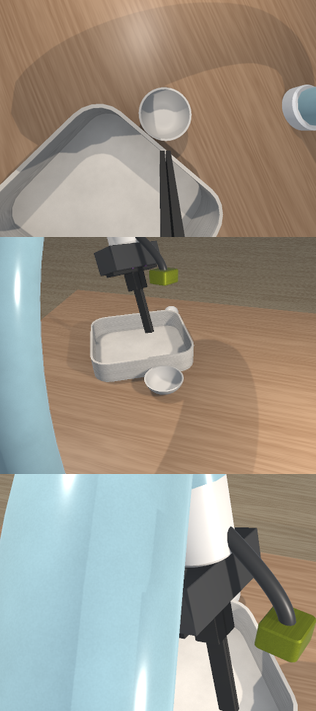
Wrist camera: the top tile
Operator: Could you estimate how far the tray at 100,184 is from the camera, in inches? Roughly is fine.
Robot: 7 in
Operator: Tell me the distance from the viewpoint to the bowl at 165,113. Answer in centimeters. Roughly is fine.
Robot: 21 cm
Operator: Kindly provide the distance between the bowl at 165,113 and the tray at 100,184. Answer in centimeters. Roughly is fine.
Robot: 14 cm
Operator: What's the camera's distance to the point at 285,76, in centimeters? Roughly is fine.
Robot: 26 cm
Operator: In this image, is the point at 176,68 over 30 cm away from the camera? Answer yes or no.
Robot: no
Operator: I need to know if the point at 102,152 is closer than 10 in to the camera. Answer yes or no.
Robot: yes
